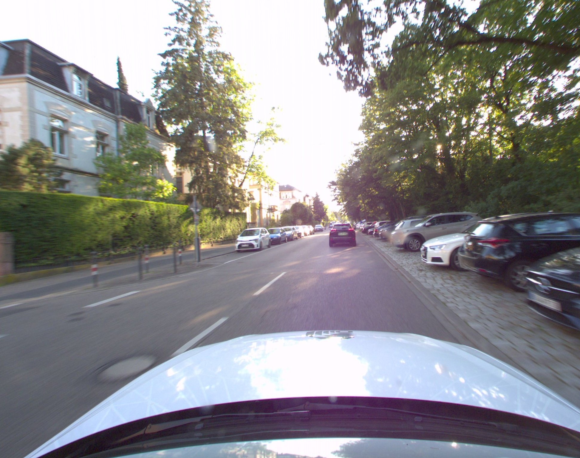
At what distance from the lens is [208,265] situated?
524 inches

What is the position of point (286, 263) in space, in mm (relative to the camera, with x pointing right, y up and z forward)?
(-48, -1350, 11624)

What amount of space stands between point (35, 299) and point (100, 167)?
14.1 m

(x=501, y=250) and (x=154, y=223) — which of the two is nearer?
(x=501, y=250)

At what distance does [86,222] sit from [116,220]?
1701 millimetres

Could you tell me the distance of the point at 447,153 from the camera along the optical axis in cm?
1851

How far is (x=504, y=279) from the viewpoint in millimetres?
5207

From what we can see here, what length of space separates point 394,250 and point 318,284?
26.8 ft

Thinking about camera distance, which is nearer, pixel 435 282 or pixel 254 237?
pixel 435 282

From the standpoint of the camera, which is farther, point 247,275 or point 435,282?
point 247,275

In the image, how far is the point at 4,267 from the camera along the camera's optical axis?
437 inches

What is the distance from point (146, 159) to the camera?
22004 mm

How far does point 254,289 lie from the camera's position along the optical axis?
23.4ft

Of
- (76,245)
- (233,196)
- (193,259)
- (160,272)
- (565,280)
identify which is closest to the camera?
(565,280)

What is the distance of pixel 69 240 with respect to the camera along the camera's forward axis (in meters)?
13.3

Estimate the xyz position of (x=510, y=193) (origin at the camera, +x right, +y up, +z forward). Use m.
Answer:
(13.58, 2.11, 16.12)

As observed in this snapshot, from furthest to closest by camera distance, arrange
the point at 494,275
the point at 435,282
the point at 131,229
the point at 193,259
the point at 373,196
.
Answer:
the point at 373,196 > the point at 131,229 > the point at 193,259 > the point at 435,282 > the point at 494,275

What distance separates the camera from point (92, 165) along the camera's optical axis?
869 inches

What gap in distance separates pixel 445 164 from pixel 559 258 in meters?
17.9

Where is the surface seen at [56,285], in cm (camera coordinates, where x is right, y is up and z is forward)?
(-769, -186, 1083)

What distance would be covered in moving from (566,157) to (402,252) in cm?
784

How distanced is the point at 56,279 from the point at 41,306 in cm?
545

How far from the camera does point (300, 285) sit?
7.36m
